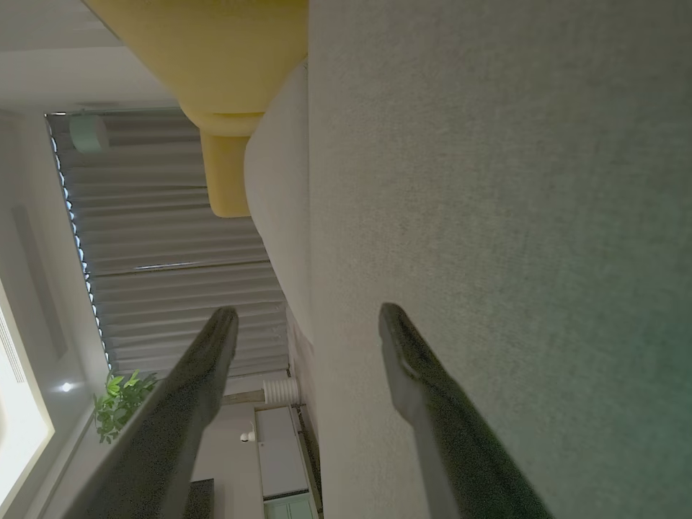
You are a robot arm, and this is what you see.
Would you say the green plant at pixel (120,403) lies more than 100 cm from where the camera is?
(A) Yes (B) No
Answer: A
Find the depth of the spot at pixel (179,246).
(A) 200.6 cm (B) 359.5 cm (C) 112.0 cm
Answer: B
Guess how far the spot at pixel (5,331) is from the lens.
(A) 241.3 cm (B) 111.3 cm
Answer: A
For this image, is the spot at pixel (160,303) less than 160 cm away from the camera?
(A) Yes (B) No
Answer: B
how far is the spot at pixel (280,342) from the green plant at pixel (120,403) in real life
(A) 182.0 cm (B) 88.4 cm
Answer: A
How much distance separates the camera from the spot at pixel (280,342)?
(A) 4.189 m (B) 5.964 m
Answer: A
